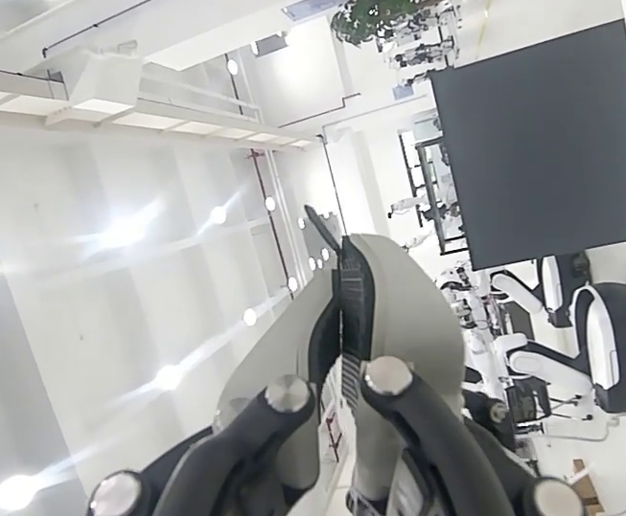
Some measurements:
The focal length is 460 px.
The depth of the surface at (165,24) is 476 centimeters.
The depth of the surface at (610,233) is 158 centimeters.
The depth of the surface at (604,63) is 149 centimeters.
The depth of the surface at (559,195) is 159 centimeters.
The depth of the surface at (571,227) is 160 centimeters.
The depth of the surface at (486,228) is 163 centimeters.
